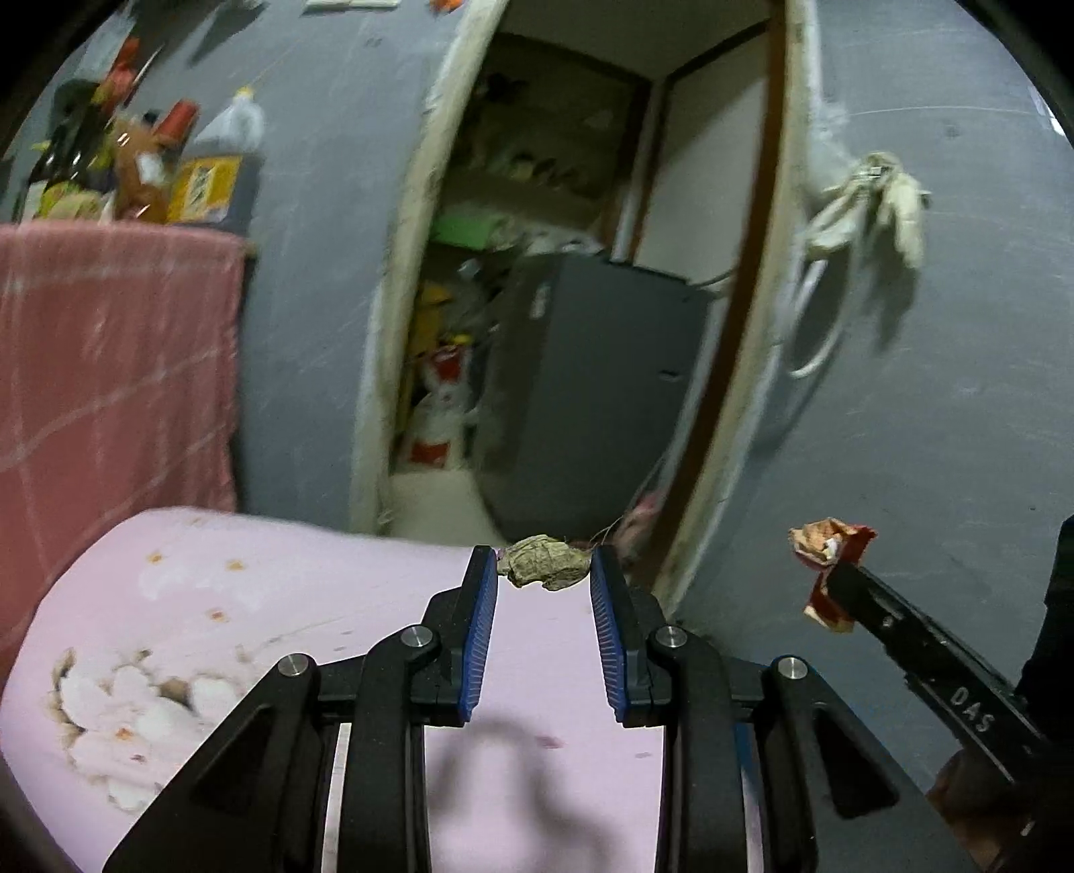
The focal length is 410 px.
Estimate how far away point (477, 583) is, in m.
0.096
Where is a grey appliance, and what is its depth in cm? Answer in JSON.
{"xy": [595, 346], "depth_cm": 103.8}
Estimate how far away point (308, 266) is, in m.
0.490
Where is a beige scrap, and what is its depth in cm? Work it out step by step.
Pixel: (535, 559)
Edge pixels: (542, 581), (546, 535)
Size in pixels = √((546 - 542)² + (581 - 535)²) = 46 px
Real size ≈ 1.4 cm
Depth = focal length · real size / size in pixels = 410 · 1.4 / 46 = 12.5 cm
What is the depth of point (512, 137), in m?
1.489
